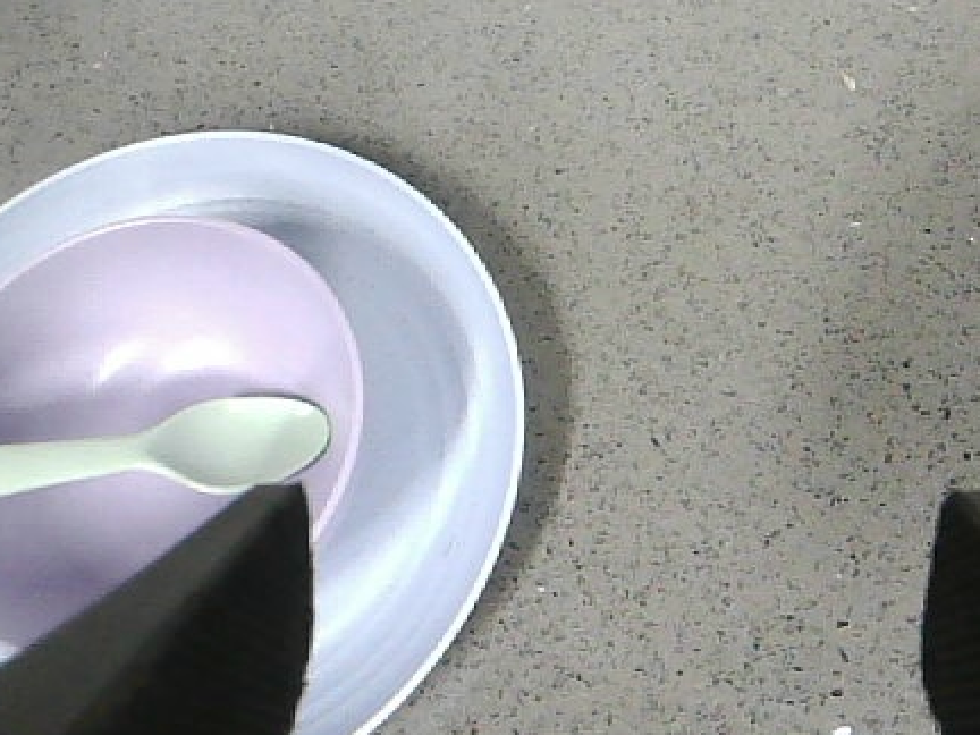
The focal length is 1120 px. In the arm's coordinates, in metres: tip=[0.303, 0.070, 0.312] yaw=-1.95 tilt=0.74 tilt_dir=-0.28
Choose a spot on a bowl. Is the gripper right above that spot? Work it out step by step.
Bowl: pixel (146, 318)
Spot straight below the gripper: (681, 668)
Gap right in the image ≈ -0.179 m
Gap up in the image ≈ 0.109 m
Image right, in the arm's axes = (cos(yaw), sin(yaw)) = (cos(-1.95), sin(-1.95)) = (-0.370, -0.929)
Image up, in the arm's axes = (-sin(yaw), cos(yaw)) = (0.929, -0.370)
Move = gap right · image right + gap up · image up = -0.179 · (-0.370, -0.929) + 0.109 · (0.929, -0.370) = (0.167, 0.126) m
Goal = tip + move = (0.303, 0.070) + (0.167, 0.126) = (0.470, 0.196) m
Distance to move = √(0.167² + 0.126²) = 0.209 m
Lined up (within 0.02 m)? 0.209 ≥ 0.02, so no
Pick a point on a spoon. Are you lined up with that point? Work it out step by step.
Spoon: pixel (223, 448)
Spot straight below the gripper: (681, 668)
Gap right in the image ≈ -0.146 m
Gap up in the image ≈ 0.064 m
Image right, in the arm's axes = (cos(yaw), sin(yaw)) = (cos(-1.95), sin(-1.95)) = (-0.370, -0.929)
Image up, in the arm's axes = (-sin(yaw), cos(yaw)) = (0.929, -0.370)
Move = gap right · image right + gap up · image up = -0.146 · (-0.370, -0.929) + 0.064 · (0.929, -0.370) = (0.113, 0.112) m
Goal = tip + move = (0.303, 0.070) + (0.113, 0.112) = (0.416, 0.182) m
Distance to move = √(0.113² + 0.112²) = 0.159 m
Lined up (within 0.02 m)? 0.159 ≥ 0.02, so no
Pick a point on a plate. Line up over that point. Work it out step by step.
Plate: pixel (409, 545)
Spot straight below the gripper: (681, 668)
Gap right in the image ≈ -0.086 m
Gap up in the image ≈ 0.036 m
Image right, in the arm's axes = (cos(yaw), sin(yaw)) = (cos(-1.95), sin(-1.95)) = (-0.370, -0.929)
Image up, in the arm's axes = (-sin(yaw), cos(yaw)) = (0.929, -0.370)
Move = gap right · image right + gap up · image up = -0.086 · (-0.370, -0.929) + 0.036 · (0.929, -0.370) = (0.065, 0.067) m
Goal = tip + move = (0.303, 0.070) + (0.065, 0.067) = (0.368, 0.137) m
Distance to move = √(0.065² + 0.067²) = 0.093 m
Lined up before moving (within 0.02 m)? 0.093 ≥ 0.02, so no
